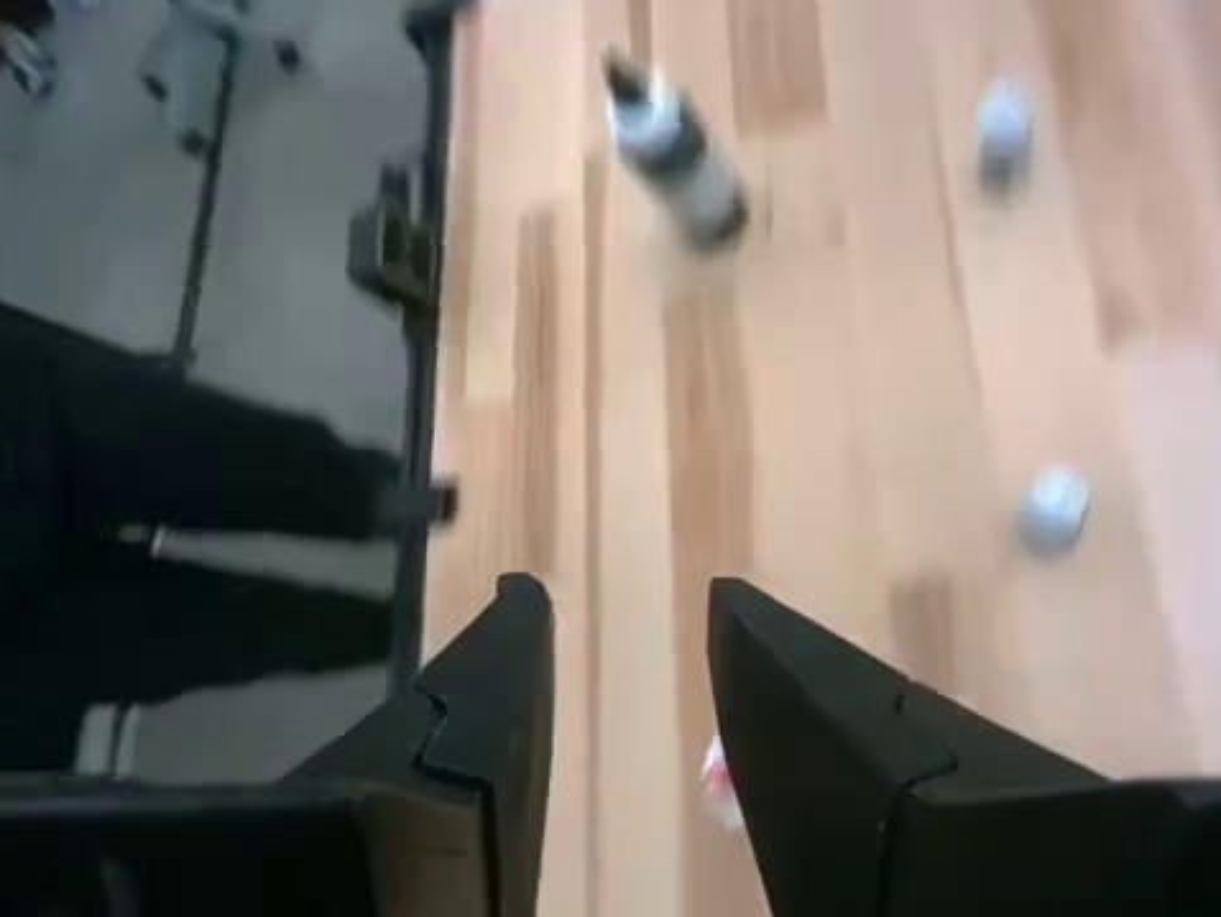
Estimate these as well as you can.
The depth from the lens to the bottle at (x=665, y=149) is 13 inches.
